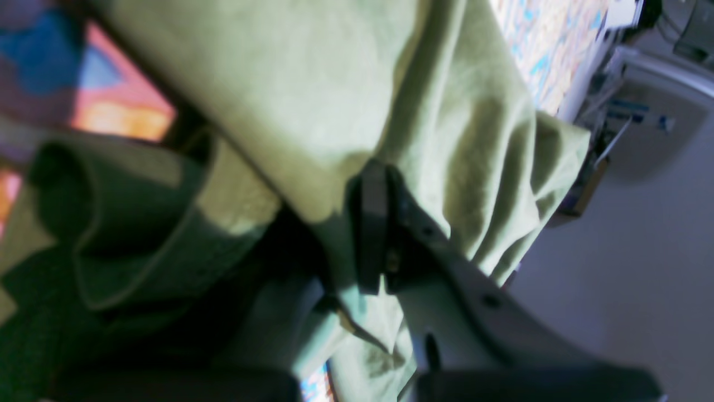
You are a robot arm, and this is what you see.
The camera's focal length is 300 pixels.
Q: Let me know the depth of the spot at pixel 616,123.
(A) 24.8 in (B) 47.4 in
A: B
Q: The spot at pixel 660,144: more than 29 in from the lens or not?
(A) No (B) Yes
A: B
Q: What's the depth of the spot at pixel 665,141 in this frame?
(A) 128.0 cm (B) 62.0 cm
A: A
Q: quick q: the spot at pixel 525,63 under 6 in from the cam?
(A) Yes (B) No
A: B
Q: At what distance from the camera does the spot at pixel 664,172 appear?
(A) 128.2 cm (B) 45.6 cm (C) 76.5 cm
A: A
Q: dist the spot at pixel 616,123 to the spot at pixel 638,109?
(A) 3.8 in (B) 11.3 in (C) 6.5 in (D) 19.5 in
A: C
